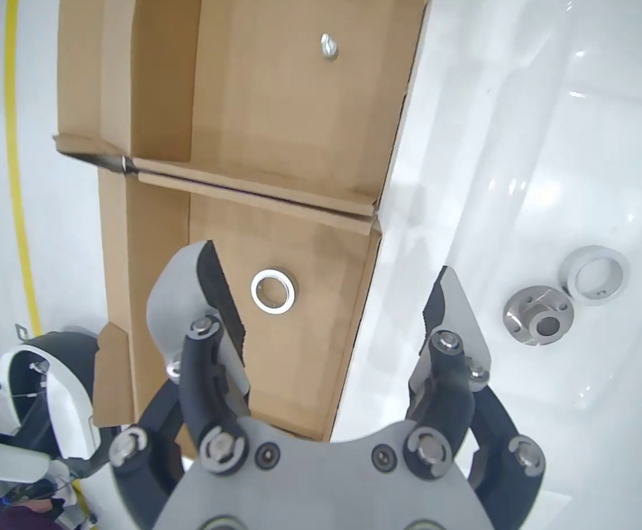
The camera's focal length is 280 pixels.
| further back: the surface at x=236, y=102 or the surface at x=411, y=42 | The surface at x=236, y=102. |
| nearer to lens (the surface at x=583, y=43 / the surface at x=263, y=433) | The surface at x=263, y=433. |
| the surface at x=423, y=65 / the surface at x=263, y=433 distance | 0.267 m. |
